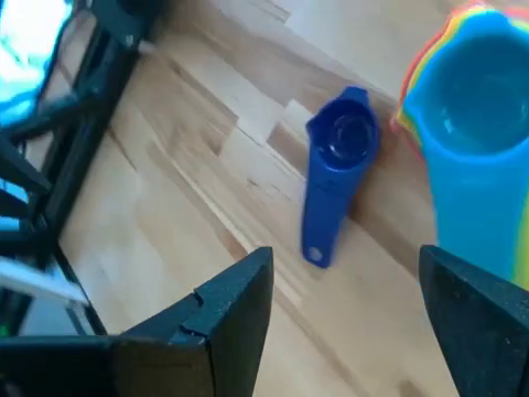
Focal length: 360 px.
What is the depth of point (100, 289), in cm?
44.4
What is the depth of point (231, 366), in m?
0.068
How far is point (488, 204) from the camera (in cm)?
16.1
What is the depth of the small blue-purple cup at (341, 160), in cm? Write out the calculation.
Physical size ~ 10.5 cm
Endpoints: (338, 238), (344, 89)
Size in pixels = sqrt((344 - 338)**2 + (238 - 89)**2) = 149 px
Depth = focal length * physical size / size in pixels = 360 * 10.5 / 149 = 25.4 cm
